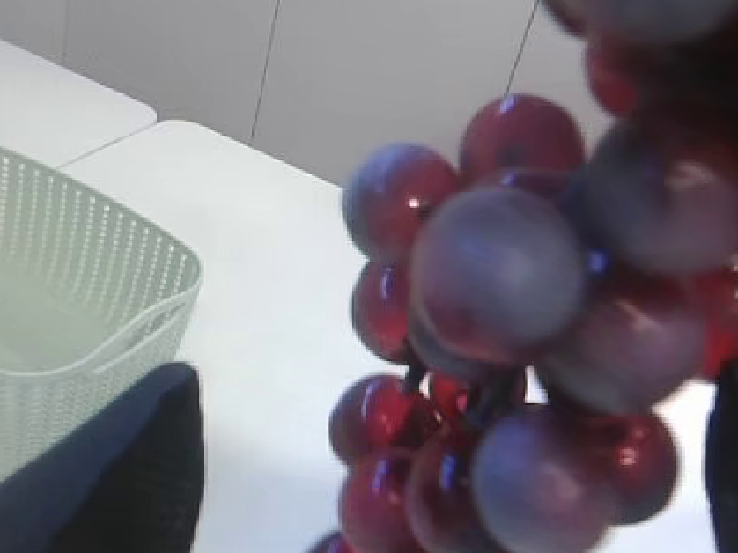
### Tell me the depth offset from point (113, 502) to point (194, 104). Report lengths in centimeters. No need to be exact. Write numbers in words.
one hundred sixteen centimetres

### Say which is more distant from the camera: the grapes at pixel (545, 309) or point (219, 464).
point (219, 464)

### How far back from the lens is point (224, 506)? Report lengths in centimeters. No need to be exact. Write numbers in words.
fifty-one centimetres

### In this picture, how far from the camera is point (707, 85)? Report lengths in centimeters. No need to be exact. Write numbers in words.
nine centimetres

